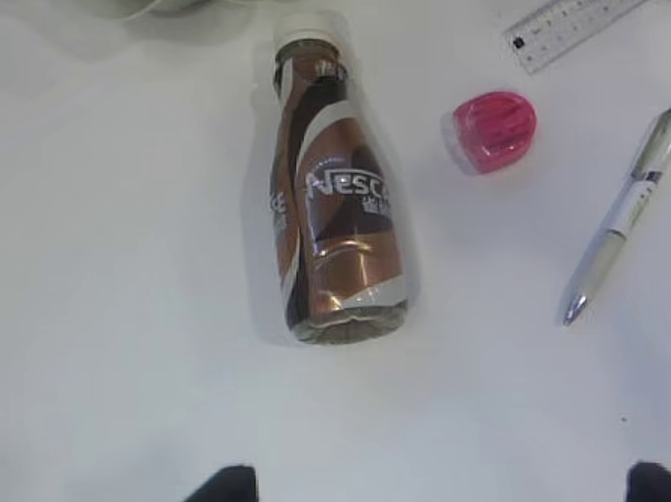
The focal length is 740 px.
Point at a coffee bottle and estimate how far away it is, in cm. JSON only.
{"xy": [339, 256], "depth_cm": 32.9}
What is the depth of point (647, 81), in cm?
40.9
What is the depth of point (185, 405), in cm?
37.3
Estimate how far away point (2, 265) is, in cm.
38.7
